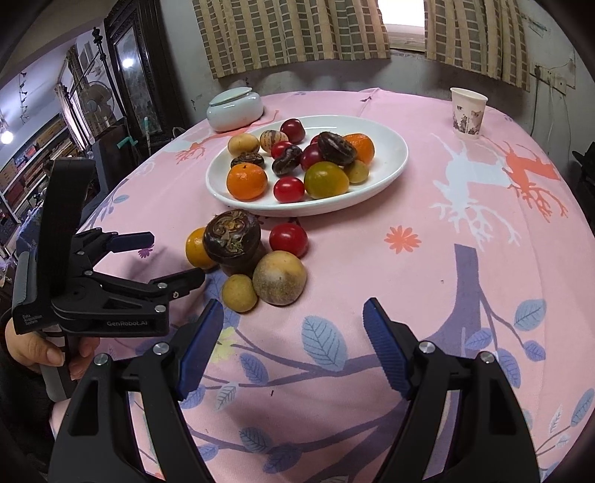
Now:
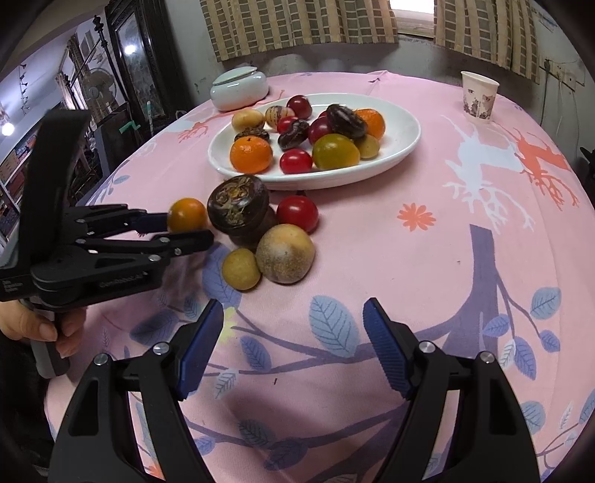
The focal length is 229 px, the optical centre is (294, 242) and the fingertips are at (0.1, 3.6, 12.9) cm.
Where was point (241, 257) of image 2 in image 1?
[239, 283]
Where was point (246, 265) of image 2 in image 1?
[244, 291]
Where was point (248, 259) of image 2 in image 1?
[246, 284]
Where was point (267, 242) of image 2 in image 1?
[262, 268]
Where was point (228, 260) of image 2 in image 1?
[227, 285]
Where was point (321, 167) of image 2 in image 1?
[312, 194]
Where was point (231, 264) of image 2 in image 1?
[231, 290]
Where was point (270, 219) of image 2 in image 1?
[262, 251]
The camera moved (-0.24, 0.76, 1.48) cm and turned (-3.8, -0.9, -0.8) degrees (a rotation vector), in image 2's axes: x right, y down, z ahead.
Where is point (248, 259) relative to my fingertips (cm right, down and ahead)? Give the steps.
Match in image 1: (246, 284)
Lens distortion: small
Corrected for the turn = (246, 284) rotated by (3.8, 0.9, 0.8) degrees = (250, 268)
Disparity in y = 268 - 259 = 9 px, too small to triangulate
Estimated depth: about 15.3 cm
Right of the camera = (x - centre x) * depth / focal length = (248 - 294) * 15.3 / 229 = -3.1 cm
Down from the camera = (y - centre y) * depth / focal length = (259 - 242) * 15.3 / 229 = 1.1 cm
From the fingertips = (right, down, depth) - fingertips = (-3.1, 1.1, 15.3) - (0.1, 3.6, 12.9) = (-3.2, -2.5, 2.4) cm
Between the fingers? no
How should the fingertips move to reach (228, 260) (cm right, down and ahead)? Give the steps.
Match in image 1: (227, 285)
Lens distortion: small
Corrected for the turn = (227, 285) rotated by (3.8, 0.9, 0.8) degrees = (231, 268)
Disparity in y = 268 - 260 = 8 px, too small to triangulate
Estimated depth: about 15.4 cm
Right of the camera: about -4.6 cm
Down from the camera: about 1.2 cm
From the fingertips = (right, down, depth) - fingertips = (-4.6, 1.2, 15.4) - (0.1, 3.6, 12.9) = (-4.7, -2.4, 2.5) cm
Between the fingers? no
